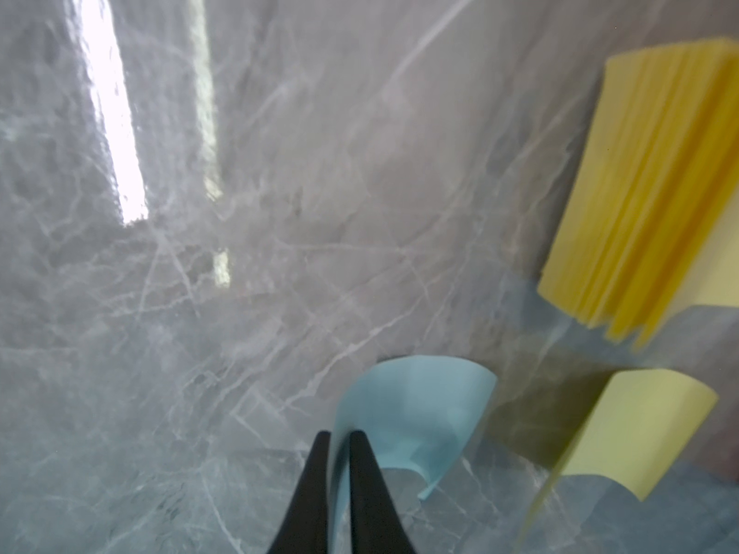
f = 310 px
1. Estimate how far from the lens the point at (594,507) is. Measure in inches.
~5.8 inches
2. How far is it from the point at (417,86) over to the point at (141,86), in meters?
~0.058 meters
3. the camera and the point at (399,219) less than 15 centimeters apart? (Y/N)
Y
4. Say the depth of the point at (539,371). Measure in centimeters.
~10.8 centimeters
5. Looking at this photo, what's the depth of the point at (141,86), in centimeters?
~6.0 centimeters
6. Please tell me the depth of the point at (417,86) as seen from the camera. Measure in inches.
~2.6 inches
